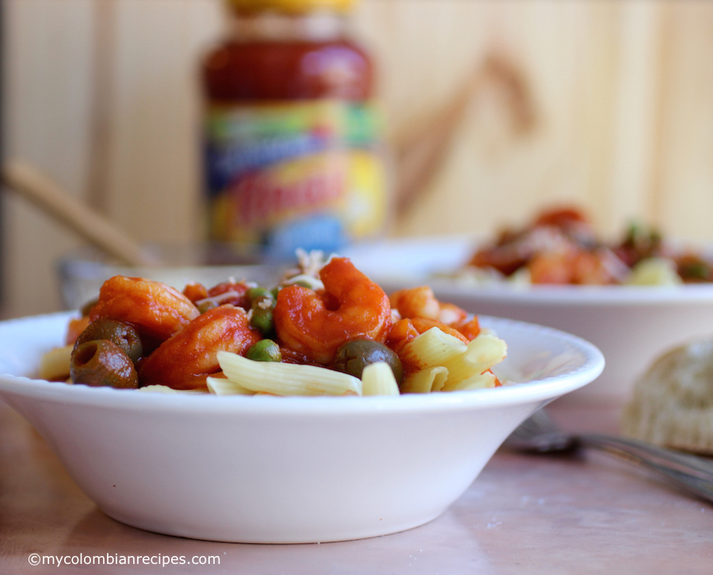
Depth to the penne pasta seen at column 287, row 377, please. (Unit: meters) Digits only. 0.36
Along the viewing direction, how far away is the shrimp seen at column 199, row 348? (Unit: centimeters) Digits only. 37
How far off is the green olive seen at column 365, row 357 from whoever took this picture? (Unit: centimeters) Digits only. 36
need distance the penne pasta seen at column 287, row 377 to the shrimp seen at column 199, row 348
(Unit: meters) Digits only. 0.03
